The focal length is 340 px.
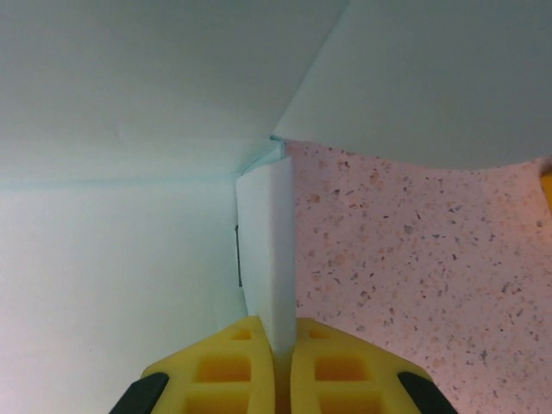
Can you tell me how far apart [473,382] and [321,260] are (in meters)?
0.10

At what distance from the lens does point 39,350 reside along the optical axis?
0.10 m

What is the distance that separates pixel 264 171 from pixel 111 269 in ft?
0.20

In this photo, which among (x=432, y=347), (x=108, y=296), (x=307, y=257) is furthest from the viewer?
(x=432, y=347)

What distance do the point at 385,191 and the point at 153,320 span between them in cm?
9.4

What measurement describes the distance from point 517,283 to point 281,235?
14.3cm

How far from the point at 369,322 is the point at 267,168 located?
0.09m

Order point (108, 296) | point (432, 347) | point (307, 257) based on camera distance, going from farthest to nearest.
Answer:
point (432, 347) > point (307, 257) > point (108, 296)

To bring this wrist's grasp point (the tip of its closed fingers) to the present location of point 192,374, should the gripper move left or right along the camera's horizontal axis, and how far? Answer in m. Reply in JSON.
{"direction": "left", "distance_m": 0.017}

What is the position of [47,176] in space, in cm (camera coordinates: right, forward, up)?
(-6.4, 9.4, 1.0)

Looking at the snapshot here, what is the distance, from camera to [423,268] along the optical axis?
13.8 cm

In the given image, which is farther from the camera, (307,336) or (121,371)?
(121,371)

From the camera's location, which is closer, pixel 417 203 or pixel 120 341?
pixel 120 341

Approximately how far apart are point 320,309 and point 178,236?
0.06 meters

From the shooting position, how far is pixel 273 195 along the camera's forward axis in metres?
0.07

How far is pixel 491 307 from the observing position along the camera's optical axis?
0.15m

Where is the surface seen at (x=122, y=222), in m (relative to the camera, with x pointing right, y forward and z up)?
(-0.047, 0.101, -0.003)

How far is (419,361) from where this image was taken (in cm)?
13.8

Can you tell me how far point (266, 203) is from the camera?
0.07 metres

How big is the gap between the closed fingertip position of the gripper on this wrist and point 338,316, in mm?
39

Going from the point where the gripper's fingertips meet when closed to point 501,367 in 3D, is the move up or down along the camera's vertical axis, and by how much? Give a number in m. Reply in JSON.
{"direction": "down", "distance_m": 0.038}

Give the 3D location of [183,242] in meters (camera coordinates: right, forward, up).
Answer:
(-0.030, 0.106, -0.010)

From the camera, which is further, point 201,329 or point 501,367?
point 501,367

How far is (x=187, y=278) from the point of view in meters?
0.11

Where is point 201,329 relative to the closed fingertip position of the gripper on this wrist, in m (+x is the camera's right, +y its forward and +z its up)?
(-0.026, 0.015, -0.004)

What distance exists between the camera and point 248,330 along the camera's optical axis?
8.2 cm

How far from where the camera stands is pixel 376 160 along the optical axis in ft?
0.42
